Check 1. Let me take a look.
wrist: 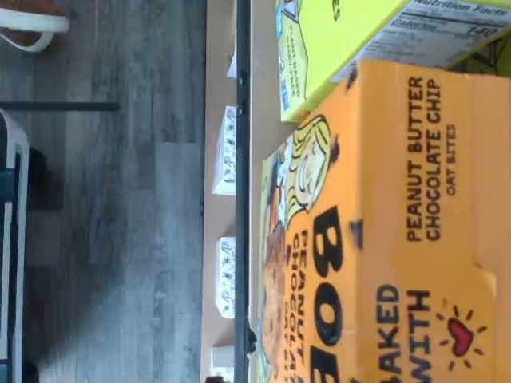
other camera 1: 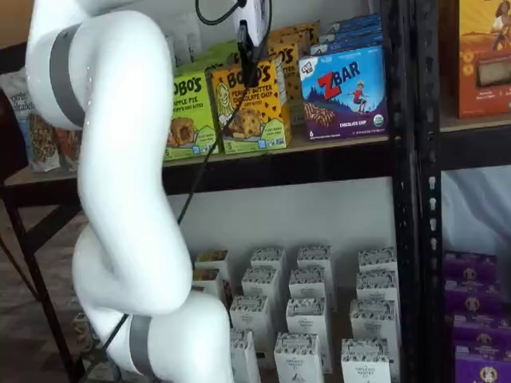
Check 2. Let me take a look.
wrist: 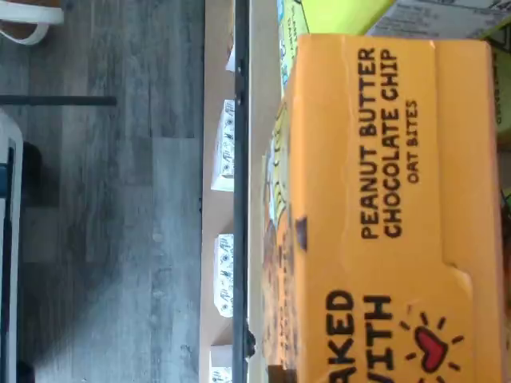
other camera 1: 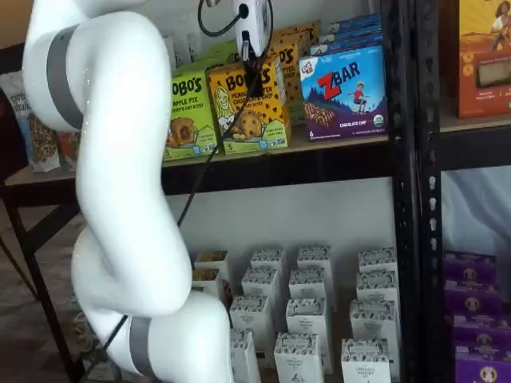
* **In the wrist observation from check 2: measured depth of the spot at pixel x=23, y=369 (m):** 0.78
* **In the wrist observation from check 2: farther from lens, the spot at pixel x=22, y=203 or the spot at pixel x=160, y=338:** spot at pixel x=160, y=338
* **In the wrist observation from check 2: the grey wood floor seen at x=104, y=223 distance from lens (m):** 0.94
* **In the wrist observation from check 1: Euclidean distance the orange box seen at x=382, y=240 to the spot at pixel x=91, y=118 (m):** 0.95
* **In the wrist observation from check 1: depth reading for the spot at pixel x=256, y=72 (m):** 0.29
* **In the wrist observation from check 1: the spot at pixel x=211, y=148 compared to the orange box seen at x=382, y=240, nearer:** orange box seen at x=382, y=240
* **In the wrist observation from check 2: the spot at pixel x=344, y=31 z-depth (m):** 0.19
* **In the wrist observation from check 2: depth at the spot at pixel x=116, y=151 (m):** 0.96
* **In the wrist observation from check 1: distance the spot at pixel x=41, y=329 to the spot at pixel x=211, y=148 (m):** 0.47
